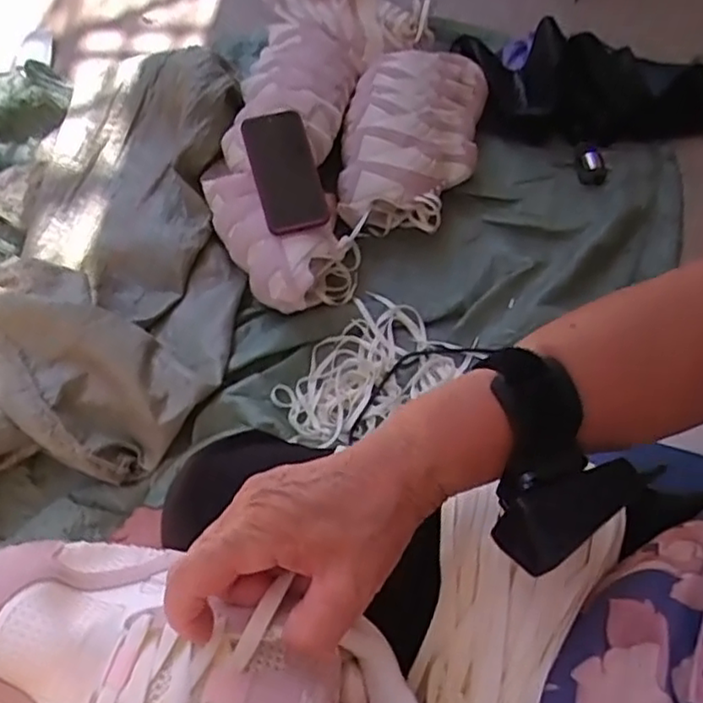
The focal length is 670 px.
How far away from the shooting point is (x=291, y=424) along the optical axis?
83.0cm

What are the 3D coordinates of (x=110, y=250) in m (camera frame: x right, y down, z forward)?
(-0.329, -0.138, 0.913)

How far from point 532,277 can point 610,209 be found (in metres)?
0.187

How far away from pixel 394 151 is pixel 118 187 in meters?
0.405

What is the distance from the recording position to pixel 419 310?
0.944 meters

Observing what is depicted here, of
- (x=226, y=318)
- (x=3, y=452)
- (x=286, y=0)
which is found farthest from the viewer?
(x=286, y=0)

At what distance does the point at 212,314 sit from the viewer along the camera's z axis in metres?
0.905

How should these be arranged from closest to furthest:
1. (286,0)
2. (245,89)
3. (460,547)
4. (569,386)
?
(569,386), (460,547), (245,89), (286,0)

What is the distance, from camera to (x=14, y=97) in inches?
43.12

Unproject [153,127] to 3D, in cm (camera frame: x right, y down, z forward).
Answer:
(-29.1, -33.0, 98.4)

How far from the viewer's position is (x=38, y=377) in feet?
2.540

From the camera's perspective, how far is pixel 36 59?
1208 millimetres

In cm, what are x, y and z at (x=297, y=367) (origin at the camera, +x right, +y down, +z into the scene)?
(-7.1, 2.0, 87.1)

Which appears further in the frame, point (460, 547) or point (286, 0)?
point (286, 0)

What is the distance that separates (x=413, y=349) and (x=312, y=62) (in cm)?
46.6

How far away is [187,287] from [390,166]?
331 mm

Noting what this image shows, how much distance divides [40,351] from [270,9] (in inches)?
27.33

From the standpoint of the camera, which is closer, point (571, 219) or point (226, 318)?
point (226, 318)

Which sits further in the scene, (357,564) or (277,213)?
(277,213)

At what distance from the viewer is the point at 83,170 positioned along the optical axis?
967mm

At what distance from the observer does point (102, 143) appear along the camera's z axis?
993mm

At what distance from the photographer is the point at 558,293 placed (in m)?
0.955

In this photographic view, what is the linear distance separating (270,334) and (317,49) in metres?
0.469
